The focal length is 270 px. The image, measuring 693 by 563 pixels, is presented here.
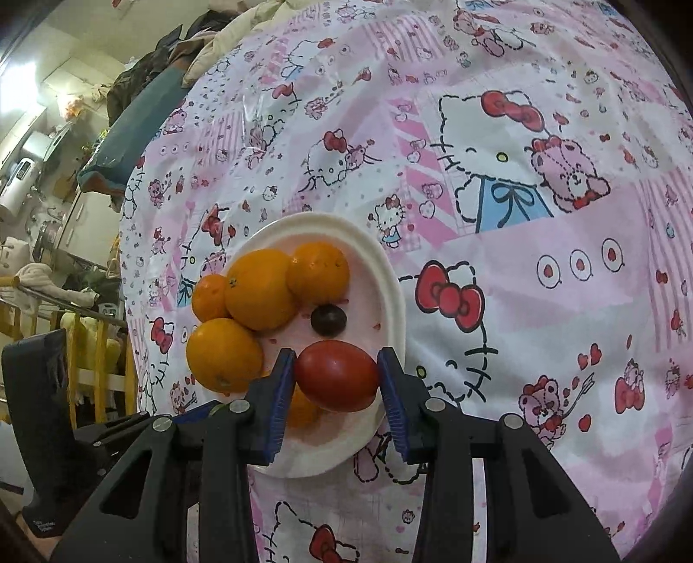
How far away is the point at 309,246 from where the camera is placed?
175 mm

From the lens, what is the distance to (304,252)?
6.83 inches

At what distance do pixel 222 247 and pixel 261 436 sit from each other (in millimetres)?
243

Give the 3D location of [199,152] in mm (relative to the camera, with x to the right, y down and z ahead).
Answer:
(-219, -219, 351)

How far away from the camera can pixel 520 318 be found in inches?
4.49

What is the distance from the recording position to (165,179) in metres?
0.370

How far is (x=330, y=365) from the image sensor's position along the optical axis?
0.108 m

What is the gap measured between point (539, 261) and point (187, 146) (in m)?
0.502

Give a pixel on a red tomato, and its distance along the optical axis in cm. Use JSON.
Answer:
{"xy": [337, 376], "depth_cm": 10.6}

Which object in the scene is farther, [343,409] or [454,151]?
[454,151]

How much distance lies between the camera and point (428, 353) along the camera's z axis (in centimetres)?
14.0

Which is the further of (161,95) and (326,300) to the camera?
(161,95)

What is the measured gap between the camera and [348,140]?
0.216 m

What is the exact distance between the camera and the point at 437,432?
0.064 metres

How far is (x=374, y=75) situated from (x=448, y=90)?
76mm

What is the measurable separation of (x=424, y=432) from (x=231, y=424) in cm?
5.6

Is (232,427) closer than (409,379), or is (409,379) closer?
(232,427)

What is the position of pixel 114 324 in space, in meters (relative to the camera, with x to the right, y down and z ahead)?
(-1.246, 0.204, 1.113)
